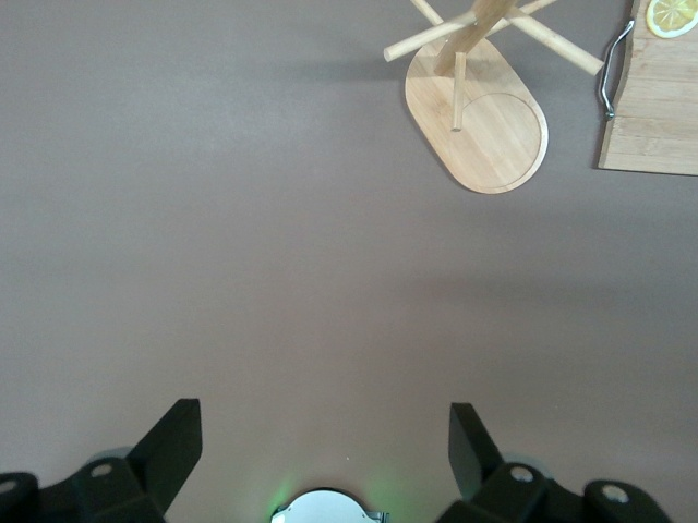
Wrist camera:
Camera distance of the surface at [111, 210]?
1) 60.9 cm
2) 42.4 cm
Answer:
1) 60.9 cm
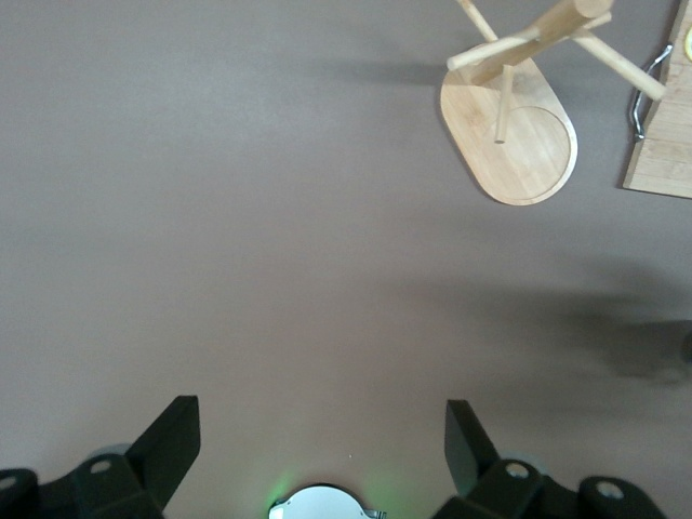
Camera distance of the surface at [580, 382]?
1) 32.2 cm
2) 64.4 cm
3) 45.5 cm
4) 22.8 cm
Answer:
2) 64.4 cm
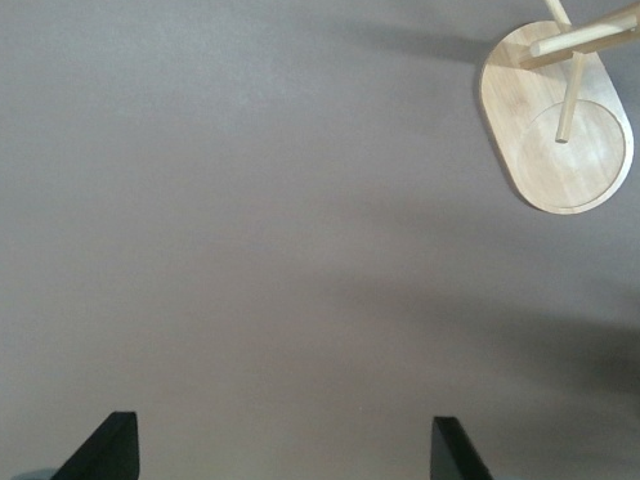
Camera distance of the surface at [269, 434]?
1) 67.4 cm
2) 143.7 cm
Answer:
1) 67.4 cm
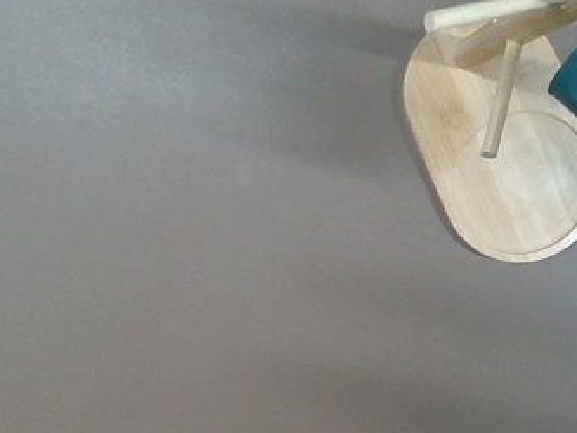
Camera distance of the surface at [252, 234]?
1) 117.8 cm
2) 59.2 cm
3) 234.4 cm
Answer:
2) 59.2 cm
